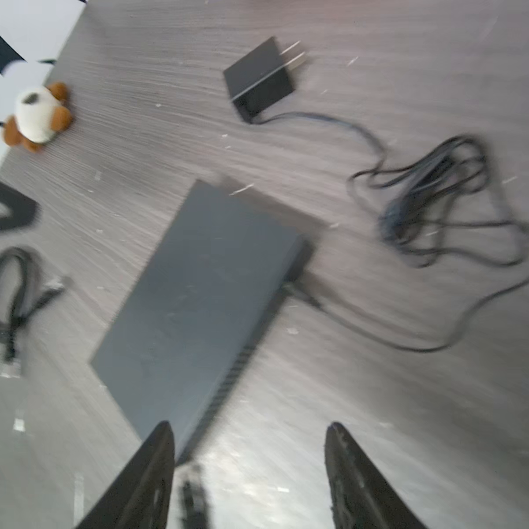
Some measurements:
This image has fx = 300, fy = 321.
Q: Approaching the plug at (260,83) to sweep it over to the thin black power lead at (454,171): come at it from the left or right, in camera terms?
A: left
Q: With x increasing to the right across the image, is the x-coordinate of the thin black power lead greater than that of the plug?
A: yes
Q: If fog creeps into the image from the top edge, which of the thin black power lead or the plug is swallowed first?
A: the plug
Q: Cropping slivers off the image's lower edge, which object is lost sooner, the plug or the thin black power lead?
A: the thin black power lead
